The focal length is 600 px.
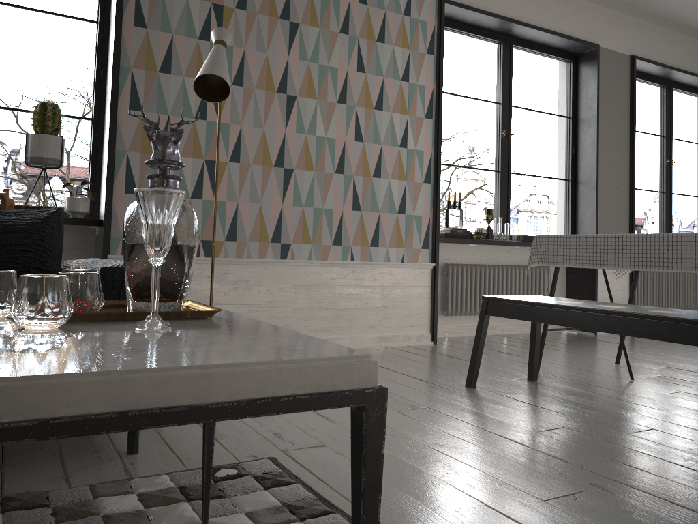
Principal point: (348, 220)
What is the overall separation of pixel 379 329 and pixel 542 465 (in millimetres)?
2402

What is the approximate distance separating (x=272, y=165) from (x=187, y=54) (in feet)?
2.79

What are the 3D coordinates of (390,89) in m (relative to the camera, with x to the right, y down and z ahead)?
(0.30, -0.96, 4.38)

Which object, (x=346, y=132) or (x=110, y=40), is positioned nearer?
(x=110, y=40)

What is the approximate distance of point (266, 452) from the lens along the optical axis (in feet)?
6.33

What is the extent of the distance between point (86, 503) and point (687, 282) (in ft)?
21.6

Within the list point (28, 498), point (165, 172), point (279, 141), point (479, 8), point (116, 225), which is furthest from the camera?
point (479, 8)

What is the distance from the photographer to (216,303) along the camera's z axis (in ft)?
12.1

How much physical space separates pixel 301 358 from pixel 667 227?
21.3 feet

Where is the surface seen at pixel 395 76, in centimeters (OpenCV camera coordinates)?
(34, -105, 441)

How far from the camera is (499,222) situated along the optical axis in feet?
16.2

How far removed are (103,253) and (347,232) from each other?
1.59m

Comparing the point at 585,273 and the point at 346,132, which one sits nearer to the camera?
the point at 346,132

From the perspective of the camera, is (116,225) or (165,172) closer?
(165,172)

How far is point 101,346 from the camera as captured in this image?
2.59 ft

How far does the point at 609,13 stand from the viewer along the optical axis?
222 inches

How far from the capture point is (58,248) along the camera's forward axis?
7.81ft

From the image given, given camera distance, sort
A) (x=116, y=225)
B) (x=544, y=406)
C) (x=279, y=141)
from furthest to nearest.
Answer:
(x=279, y=141) > (x=116, y=225) > (x=544, y=406)

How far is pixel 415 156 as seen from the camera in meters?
4.47

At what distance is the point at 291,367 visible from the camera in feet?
2.42

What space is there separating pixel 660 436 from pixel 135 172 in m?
2.90

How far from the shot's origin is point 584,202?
18.1 feet

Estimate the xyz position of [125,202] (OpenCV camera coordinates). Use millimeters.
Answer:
(-1280, -102, 3457)
